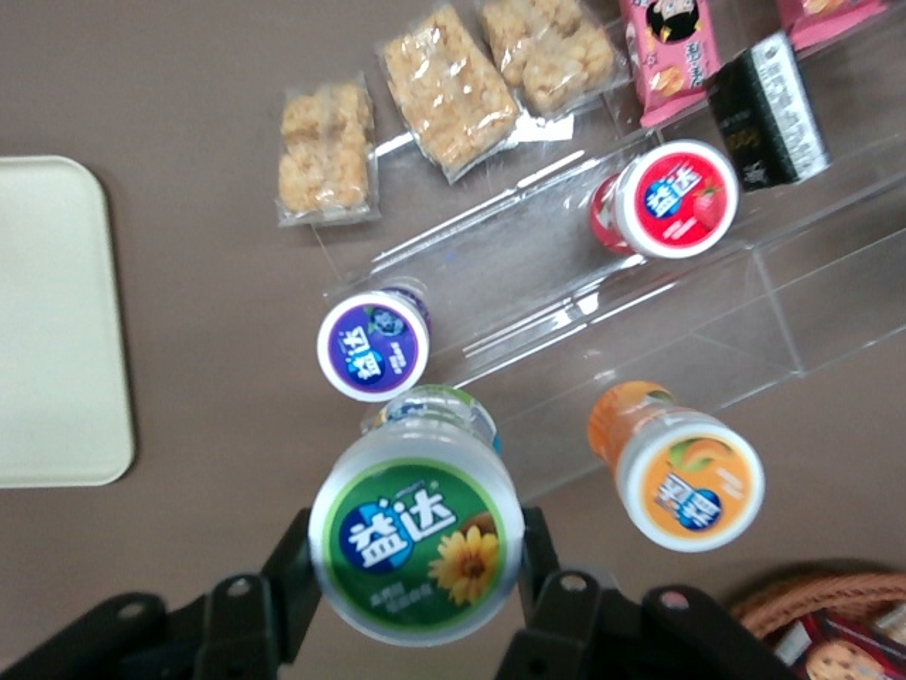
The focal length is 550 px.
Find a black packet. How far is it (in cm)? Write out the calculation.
Pixel: (759, 102)
Endpoints: (742, 53), (786, 183)
Span in pixels = sqrt((786 - 742)**2 + (183 - 53)**2) = 137 px
True span ~ 7.1 cm
Distance = focal length * true span / span in pixels = 550 * 7.1 / 137 = 28.5 cm
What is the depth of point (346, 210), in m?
0.37
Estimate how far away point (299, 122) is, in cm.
38.6
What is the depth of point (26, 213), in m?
0.43
